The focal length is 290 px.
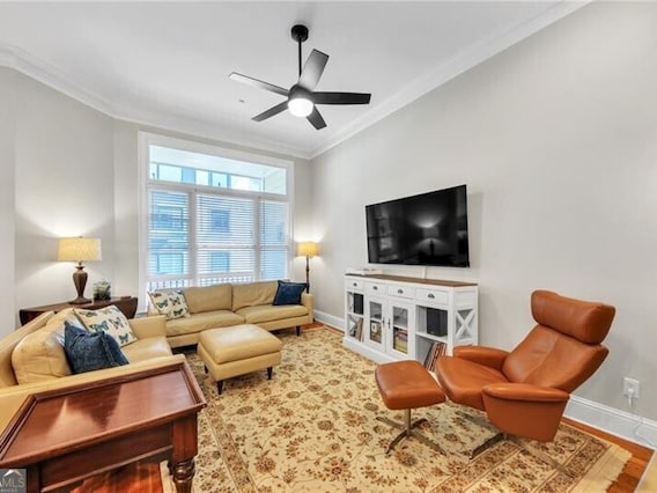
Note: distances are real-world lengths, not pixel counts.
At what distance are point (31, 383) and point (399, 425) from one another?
2288 mm

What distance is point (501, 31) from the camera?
8.68 feet

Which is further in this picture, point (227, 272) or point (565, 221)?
point (227, 272)

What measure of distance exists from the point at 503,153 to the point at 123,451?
11.0ft

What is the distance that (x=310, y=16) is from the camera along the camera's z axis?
2439 millimetres

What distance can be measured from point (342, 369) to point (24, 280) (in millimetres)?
3521

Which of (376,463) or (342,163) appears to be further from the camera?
(342,163)

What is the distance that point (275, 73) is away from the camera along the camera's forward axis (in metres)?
3.24

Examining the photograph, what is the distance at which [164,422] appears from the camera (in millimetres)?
1128

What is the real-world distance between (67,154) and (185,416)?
3814 mm

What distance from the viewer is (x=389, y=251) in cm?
379

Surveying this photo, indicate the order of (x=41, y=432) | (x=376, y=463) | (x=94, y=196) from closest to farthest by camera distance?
(x=41, y=432) → (x=376, y=463) → (x=94, y=196)

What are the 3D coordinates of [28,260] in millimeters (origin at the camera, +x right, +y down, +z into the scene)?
(-3203, 154, 3024)

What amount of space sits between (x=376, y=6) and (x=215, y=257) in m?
3.99

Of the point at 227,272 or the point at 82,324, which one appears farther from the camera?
the point at 227,272

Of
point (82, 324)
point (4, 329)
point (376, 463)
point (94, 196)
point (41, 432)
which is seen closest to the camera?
point (41, 432)

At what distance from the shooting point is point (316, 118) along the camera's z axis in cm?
291

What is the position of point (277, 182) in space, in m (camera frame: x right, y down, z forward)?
(-0.99, -1.23, 5.53)

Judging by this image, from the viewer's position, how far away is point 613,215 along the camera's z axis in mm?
2115

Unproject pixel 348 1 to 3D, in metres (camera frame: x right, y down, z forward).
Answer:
(0.16, -1.95, 2.31)

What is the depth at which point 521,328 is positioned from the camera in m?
2.61

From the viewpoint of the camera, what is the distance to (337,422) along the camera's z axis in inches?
88.6

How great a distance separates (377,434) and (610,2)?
357 cm
